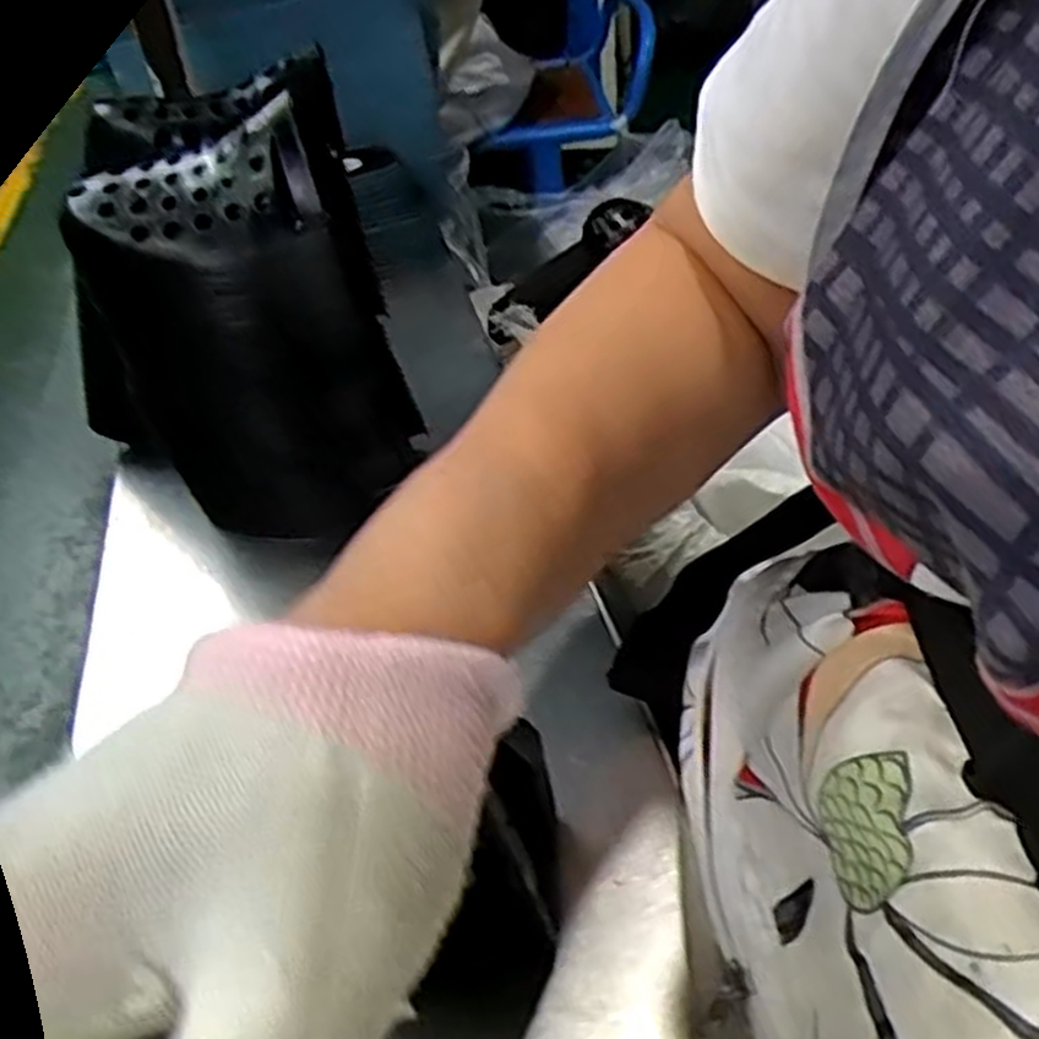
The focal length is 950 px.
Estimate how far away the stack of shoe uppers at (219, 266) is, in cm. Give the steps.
Edges: (181, 98), (283, 540)
True span ≈ 22.3 cm
Span in pixels = sqrt((283 - 181)^2 + (540 - 98)^2) = 454 px
Distance from the camera = focal length * true span / span in pixels = 950 * 22.3 / 454 = 46.7 cm
